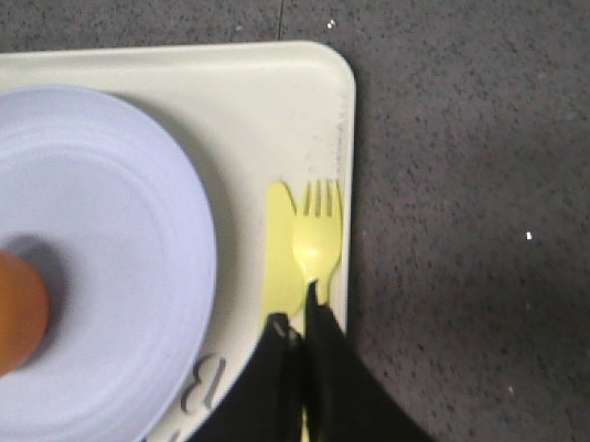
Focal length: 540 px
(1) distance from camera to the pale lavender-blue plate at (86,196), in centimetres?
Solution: approx. 31.7 cm
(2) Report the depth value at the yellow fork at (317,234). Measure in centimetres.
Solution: approx. 28.0 cm
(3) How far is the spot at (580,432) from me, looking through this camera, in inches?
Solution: approx. 9.7 in
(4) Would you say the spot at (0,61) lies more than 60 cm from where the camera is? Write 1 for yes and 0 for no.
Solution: 0
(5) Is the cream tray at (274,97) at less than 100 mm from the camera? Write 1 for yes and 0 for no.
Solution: 0
